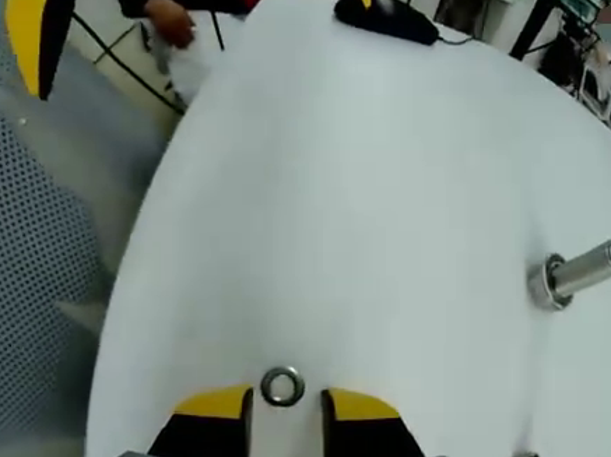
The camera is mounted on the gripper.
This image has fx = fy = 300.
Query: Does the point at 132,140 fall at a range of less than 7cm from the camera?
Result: No
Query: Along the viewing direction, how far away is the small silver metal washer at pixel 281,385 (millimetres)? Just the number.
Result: 116
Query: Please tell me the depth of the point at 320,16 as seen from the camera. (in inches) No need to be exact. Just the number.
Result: 10
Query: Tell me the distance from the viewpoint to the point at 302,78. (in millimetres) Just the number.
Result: 201
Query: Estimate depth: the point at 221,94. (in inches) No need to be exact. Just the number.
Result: 7
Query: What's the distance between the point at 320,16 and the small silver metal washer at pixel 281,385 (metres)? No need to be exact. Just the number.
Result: 0.33
